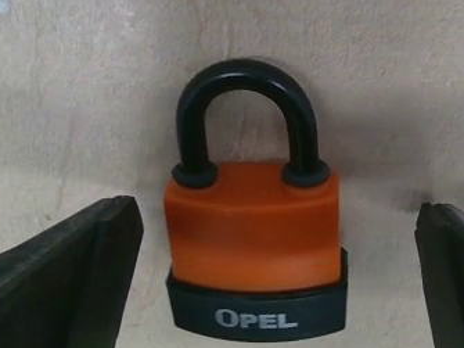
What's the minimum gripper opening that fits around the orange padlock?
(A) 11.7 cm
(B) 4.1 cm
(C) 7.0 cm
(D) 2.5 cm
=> (B)
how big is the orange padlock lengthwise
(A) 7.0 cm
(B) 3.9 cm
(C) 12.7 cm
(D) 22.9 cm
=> (A)
